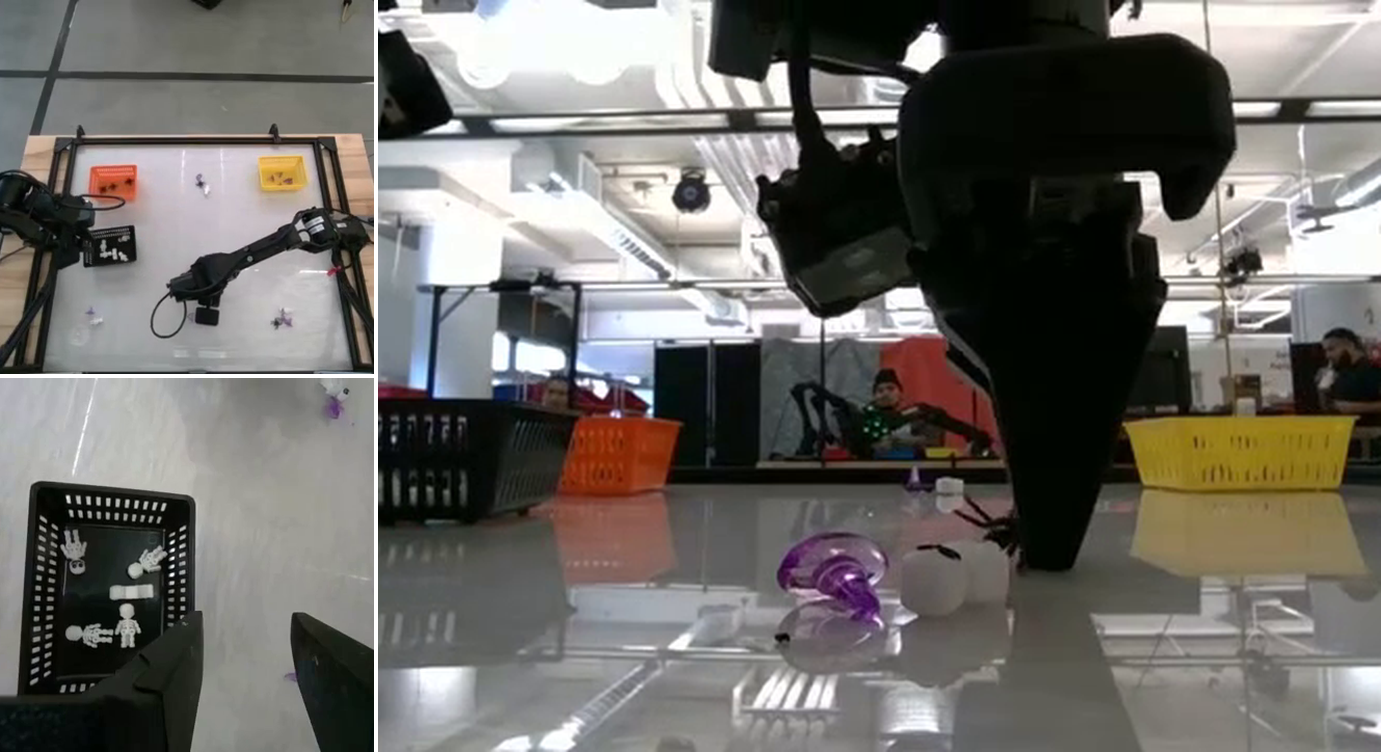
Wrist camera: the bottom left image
Is the separation between the black tray at <107, 590> and the tool tip below 12 centimeters?
Answer:
nope
